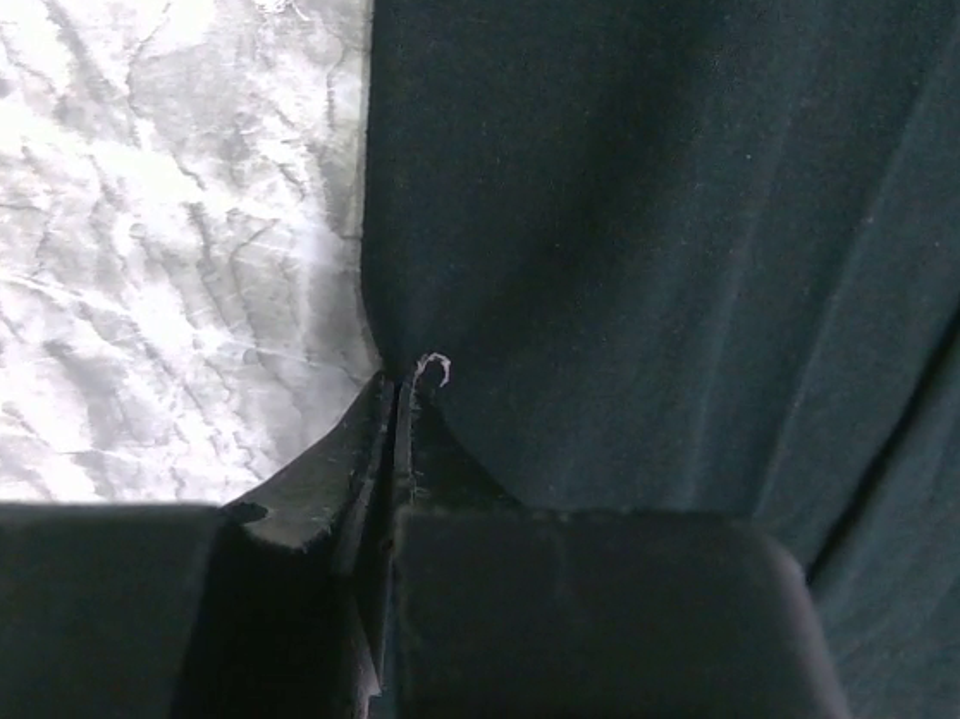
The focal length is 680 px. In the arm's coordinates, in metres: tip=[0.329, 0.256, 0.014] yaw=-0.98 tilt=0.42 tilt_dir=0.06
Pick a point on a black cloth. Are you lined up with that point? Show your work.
Black cloth: pixel (663, 203)
Where the gripper would land: (399, 386)
Gap right in the picture ≈ 0.053 m
Gap up in the picture ≈ 0.040 m
Picture right, in the arm's axes = (cos(yaw), sin(yaw)) = (cos(-0.98), sin(-0.98)) = (0.557, -0.830)
Picture up, in the arm's axes = (-sin(yaw), cos(yaw)) = (0.830, 0.557)
Move = gap right × picture right + gap up × picture up = 0.053 × (0.557, -0.830) + 0.040 × (0.830, 0.557) = (0.063, -0.022) m
Target = tip + move = (0.329, 0.256) + (0.063, -0.022) = (0.392, 0.234) m
Distance to move = √(0.063² + (-0.022)²) = 0.067 m
Lined up (within 0.02 m)? 0.067 ≥ 0.02, so no
